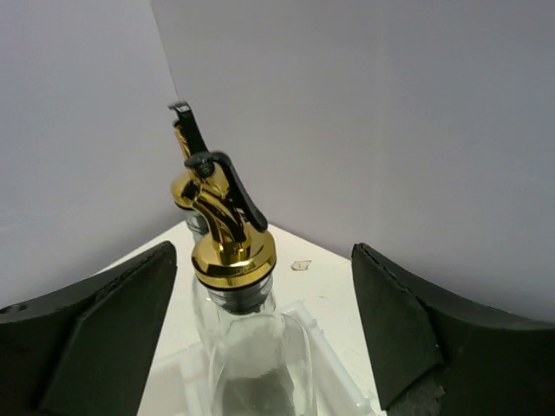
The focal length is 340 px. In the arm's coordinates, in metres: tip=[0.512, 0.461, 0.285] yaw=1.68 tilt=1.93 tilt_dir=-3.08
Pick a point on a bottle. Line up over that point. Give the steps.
Bottle: pixel (261, 367)
Where the gripper would land: (263, 250)
Error right in the picture ≈ -0.010 m
Error up in the picture ≈ -0.012 m
Picture right, in the arm's axes = (cos(yaw), sin(yaw)) = (cos(1.68), sin(1.68)) = (-0.109, 0.994)
Picture up, in the arm's axes = (-sin(yaw), cos(yaw)) = (-0.994, -0.109)
Move = error right · picture right + error up · picture up = -0.010 · (-0.109, 0.994) + (-0.012) · (-0.994, -0.109) = (0.013, -0.009) m
Target = tip + move = (0.512, 0.461) + (0.013, -0.009) = (0.525, 0.452) m
Length of the move = √(0.013² + (-0.009)²) = 0.016 m
Lined up to begin with (within 0.02 m)? 0.016 < 0.02, so yes
